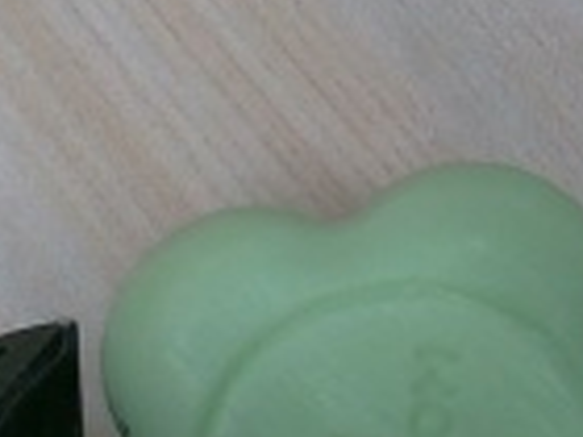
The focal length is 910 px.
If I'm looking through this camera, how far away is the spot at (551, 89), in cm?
around 11.9 cm

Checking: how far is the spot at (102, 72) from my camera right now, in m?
around 0.120 m

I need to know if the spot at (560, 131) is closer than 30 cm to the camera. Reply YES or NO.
YES

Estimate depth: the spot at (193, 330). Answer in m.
around 0.083 m

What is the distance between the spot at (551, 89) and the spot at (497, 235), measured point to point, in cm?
around 4.2 cm

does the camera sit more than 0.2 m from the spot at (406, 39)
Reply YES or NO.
NO

